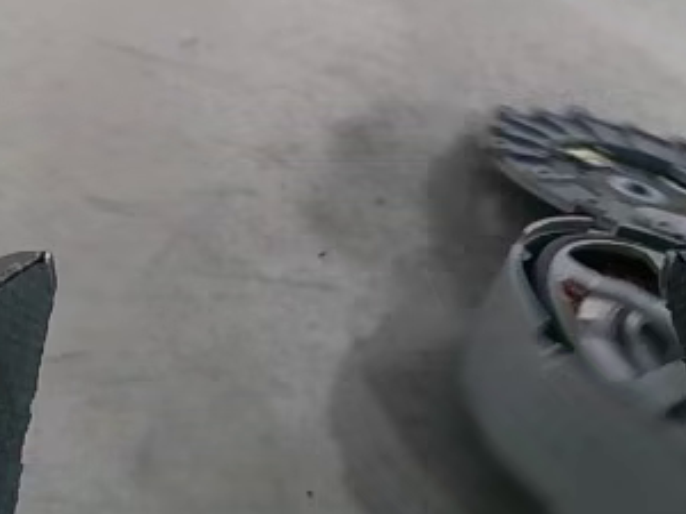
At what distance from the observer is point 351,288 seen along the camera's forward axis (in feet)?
0.672

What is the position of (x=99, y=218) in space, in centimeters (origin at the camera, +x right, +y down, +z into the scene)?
(-5.4, -0.9, 19.6)

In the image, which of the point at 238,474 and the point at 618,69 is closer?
the point at 238,474

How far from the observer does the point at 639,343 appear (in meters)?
0.158

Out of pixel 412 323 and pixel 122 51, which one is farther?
pixel 122 51

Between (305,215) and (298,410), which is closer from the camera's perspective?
(298,410)

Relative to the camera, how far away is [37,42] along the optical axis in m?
0.241

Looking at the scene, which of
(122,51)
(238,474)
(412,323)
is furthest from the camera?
(122,51)

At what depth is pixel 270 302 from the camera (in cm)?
19.3

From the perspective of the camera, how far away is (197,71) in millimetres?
254

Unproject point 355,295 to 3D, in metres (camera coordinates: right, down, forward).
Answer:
(0.003, 0.009, 0.203)

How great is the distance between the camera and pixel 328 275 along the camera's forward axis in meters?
0.206

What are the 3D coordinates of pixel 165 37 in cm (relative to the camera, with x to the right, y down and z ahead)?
(-5.3, -6.6, 26.4)

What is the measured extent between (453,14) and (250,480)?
0.235 m

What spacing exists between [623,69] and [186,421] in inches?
10.16

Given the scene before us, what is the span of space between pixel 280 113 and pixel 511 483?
12.4 centimetres

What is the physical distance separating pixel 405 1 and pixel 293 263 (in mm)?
172

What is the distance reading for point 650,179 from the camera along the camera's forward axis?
9.84 inches

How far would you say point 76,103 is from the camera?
0.738 ft

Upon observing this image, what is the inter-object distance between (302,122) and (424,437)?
107 millimetres

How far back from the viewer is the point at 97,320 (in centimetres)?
17.4

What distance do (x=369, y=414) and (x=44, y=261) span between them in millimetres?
91

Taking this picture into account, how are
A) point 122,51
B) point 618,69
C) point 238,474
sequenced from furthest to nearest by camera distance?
1. point 618,69
2. point 122,51
3. point 238,474
